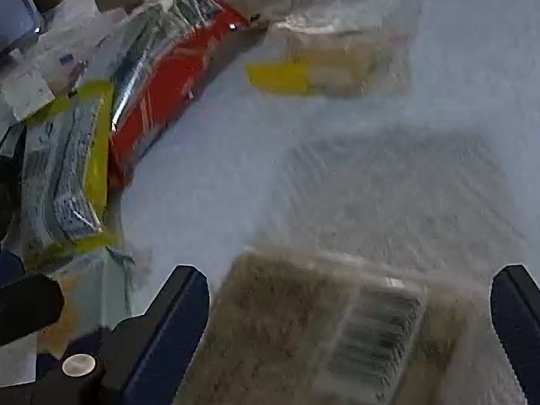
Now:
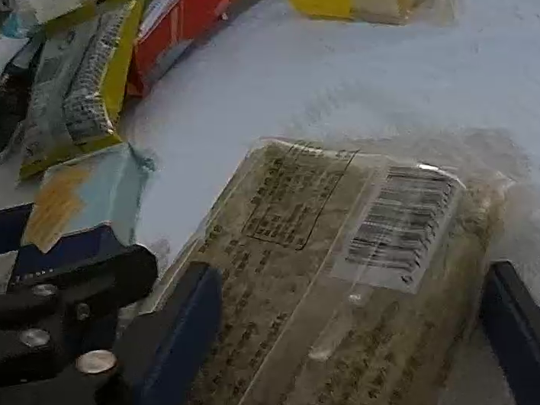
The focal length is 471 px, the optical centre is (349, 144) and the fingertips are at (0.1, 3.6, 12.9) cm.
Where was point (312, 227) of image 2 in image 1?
[295, 335]
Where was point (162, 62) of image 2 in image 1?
[138, 148]
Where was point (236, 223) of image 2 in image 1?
[229, 329]
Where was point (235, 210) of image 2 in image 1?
[227, 316]
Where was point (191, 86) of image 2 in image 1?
[167, 174]
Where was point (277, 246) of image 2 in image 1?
[266, 351]
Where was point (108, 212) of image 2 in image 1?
[103, 314]
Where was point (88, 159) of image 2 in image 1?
[81, 263]
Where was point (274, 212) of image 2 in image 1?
[262, 319]
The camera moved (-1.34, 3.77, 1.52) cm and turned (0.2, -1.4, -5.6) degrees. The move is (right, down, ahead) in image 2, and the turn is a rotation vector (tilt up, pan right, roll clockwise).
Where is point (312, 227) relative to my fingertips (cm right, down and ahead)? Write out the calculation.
Match in image 1: (295, 335)
Lens distortion: too large to triangulate
Depth by eye ≈ 12.6 cm
Right of the camera = (x - centre x) × depth / focal length = (312 - 349) × 12.6 / 471 = -1.0 cm
Down from the camera = (y - centre y) × depth / focal length = (227 - 144) × 12.6 / 471 = 2.2 cm
From the fingertips = (right, down, depth) - fingertips = (-1.0, 2.2, 12.6) - (0.1, 3.6, 12.9) = (-1.1, -1.4, -0.3) cm
Between the fingers? maybe
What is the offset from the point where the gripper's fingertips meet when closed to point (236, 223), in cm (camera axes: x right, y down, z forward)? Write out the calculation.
Match in image 1: (229, 329)
Lens distortion: too large to triangulate
Depth by eye ≈ 13.5 cm
Right of the camera = (x - centre x) × depth / focal length = (236 - 349) × 13.5 / 471 = -3.2 cm
Down from the camera = (y - centre y) × depth / focal length = (223 - 144) × 13.5 / 471 = 2.3 cm
From the fingertips = (right, down, depth) - fingertips = (-3.2, 2.3, 13.5) - (0.1, 3.6, 12.9) = (-3.3, -1.3, 0.6) cm
Between the fingers? maybe
